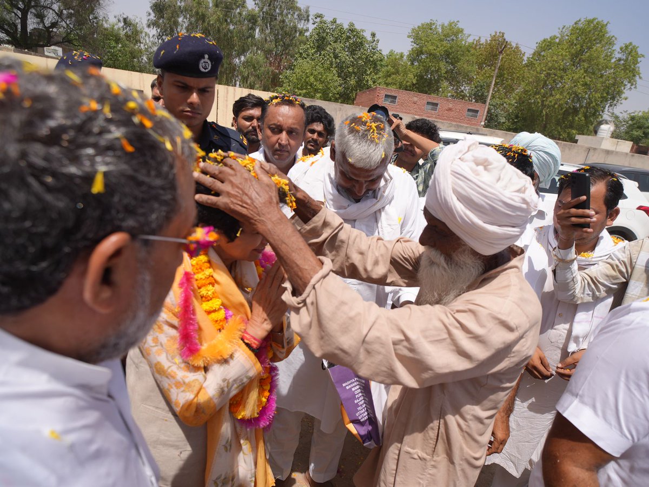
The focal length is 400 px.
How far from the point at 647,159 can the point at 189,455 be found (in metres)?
31.7

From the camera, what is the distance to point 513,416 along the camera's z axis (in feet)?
10.5

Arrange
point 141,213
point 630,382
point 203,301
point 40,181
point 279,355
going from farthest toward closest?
point 279,355
point 203,301
point 630,382
point 141,213
point 40,181

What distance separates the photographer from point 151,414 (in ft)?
5.70

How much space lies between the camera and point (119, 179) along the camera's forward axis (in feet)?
2.36

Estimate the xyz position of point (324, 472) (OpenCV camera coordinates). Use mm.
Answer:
(2, 1878, 3252)

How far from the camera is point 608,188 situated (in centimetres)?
286

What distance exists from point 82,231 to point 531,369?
3.15m

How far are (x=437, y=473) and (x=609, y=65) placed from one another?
150 feet

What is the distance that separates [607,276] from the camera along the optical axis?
280cm

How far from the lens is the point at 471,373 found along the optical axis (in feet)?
5.11

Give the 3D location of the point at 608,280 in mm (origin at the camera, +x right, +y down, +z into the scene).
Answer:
(2000, 257, 2797)

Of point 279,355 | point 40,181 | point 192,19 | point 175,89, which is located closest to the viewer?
point 40,181

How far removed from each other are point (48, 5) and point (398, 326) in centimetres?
4036

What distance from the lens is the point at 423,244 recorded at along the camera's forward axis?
2.01 m

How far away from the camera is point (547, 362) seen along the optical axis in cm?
298

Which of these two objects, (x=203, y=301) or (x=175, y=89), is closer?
(x=203, y=301)

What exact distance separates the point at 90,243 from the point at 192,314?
910 millimetres

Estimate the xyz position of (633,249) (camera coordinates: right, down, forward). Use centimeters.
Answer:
(215, 4, 276)

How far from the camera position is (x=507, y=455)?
318cm

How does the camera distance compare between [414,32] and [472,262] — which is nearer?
[472,262]

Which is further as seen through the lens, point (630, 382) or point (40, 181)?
point (630, 382)

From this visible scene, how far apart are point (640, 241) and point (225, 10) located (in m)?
45.4
